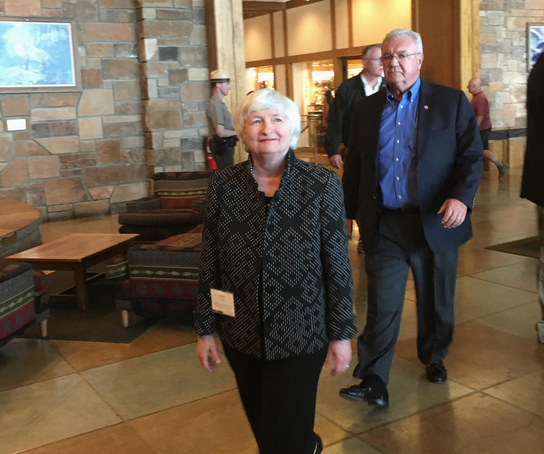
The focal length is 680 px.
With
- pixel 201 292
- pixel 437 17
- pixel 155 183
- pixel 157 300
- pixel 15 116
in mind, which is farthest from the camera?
pixel 437 17

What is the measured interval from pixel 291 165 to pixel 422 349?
1.66 metres

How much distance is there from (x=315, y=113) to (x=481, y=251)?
11.6 meters

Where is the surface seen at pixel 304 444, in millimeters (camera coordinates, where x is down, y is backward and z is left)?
(664, -2082, -99)

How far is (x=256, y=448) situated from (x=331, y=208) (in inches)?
50.8

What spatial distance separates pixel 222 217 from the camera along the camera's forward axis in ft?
6.81

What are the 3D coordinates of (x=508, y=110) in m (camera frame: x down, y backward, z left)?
(-2.11, -12.35, -4.27)

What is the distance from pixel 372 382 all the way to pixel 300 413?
1.13m

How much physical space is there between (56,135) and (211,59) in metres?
2.36

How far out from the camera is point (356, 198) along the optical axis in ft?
10.8

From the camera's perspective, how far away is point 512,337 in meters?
3.98

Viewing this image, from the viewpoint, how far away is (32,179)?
8.87m

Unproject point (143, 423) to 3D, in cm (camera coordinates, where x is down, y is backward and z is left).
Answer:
(90, -311, 59)

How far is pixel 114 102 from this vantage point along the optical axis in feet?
30.5

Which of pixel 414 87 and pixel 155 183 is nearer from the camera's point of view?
pixel 414 87

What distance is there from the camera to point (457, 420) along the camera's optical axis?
9.75ft

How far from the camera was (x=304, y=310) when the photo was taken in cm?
203

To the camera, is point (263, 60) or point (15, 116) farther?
point (263, 60)

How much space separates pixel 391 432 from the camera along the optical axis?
2.90 metres

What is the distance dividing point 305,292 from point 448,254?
1.34m

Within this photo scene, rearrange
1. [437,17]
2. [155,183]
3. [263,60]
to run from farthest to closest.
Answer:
1. [263,60]
2. [437,17]
3. [155,183]

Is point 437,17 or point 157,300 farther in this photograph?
point 437,17

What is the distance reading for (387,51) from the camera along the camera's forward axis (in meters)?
2.97
